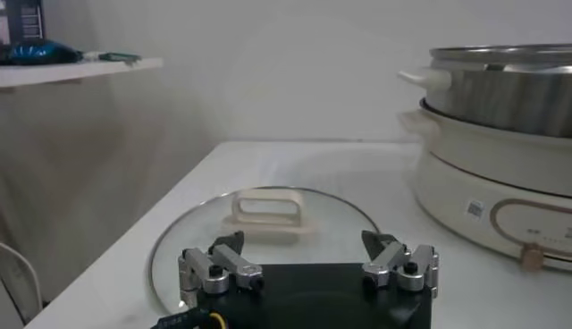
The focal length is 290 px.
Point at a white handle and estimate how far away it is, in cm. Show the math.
Location: (432, 79)
Opposite edges: (398, 73), (451, 83)
Apparent span = √((451 − 398)² + (83 − 73)²) = 54 px
Actual span ≈ 6.7 cm
Distance = focal length × actual span ÷ apparent span = 290 × 6.7 ÷ 54 = 36.0 cm
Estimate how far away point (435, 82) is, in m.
0.339
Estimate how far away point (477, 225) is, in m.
0.332
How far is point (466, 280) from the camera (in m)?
0.309
